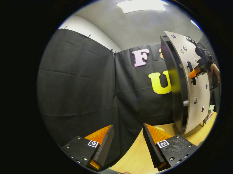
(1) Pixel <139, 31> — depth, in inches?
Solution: Approximately 71.5in.
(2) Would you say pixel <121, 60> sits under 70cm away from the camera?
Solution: No
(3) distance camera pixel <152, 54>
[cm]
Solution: Pixel <152, 54> sits about 91.9cm away.
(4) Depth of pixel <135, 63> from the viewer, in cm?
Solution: I'd estimate 103.3cm.
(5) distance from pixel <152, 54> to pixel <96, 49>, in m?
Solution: Estimated: 0.876m.
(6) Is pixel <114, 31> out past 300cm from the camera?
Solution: No
